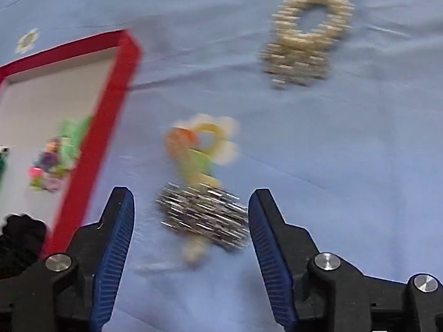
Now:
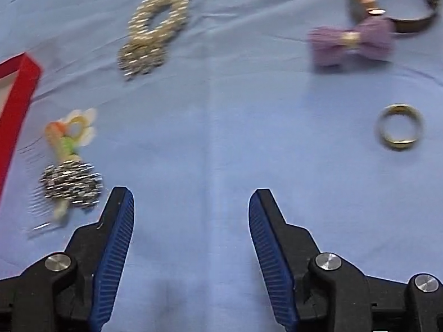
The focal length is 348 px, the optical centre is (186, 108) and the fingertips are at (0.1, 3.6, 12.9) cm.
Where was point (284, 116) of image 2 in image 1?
out of view
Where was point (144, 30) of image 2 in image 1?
[296, 30]
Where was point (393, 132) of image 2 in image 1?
out of view
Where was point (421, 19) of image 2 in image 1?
out of view
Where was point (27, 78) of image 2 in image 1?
[127, 61]
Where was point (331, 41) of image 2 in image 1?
out of view
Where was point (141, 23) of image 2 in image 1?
[292, 21]
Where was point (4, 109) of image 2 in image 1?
[103, 97]
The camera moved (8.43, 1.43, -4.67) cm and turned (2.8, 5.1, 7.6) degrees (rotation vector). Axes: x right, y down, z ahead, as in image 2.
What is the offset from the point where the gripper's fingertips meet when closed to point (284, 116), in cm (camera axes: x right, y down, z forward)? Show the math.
Same point in image 1: out of view, so can't triangulate
Estimated depth ≈ 18.9 cm
Right of the camera ≈ 5.5 cm
Down from the camera ≈ 0.4 cm
Offset = (right, down, depth) − fingertips = (5.5, 0.4, 18.9) − (0.1, 3.6, 12.9) = (5.4, -3.2, 6.0) cm
Between the fingers? no
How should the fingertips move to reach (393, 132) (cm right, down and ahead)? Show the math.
Same point in image 1: out of view, so can't triangulate
Estimated depth ≈ 15.2 cm
Right of the camera ≈ 10.4 cm
Down from the camera ≈ 1.2 cm
Offset = (right, down, depth) − fingertips = (10.4, 1.2, 15.2) − (0.1, 3.6, 12.9) = (10.3, -2.4, 2.3) cm
Between the fingers? no
